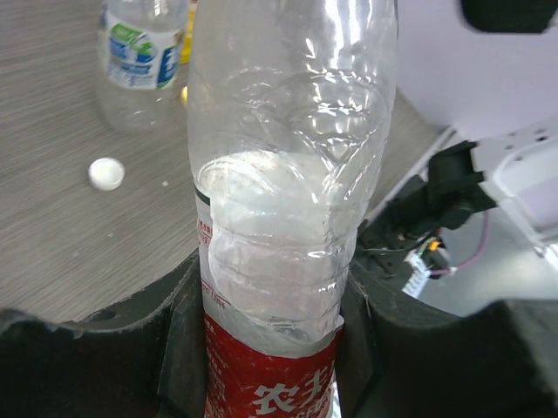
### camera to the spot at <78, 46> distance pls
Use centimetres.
approximately 39.8cm

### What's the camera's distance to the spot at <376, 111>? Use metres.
approximately 0.086m

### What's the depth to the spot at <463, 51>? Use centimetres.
approximately 61.4cm

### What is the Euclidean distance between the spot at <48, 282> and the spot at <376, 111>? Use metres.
approximately 0.319m

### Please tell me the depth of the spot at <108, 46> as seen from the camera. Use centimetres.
approximately 28.2cm

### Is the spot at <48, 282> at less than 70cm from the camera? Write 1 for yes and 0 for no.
1

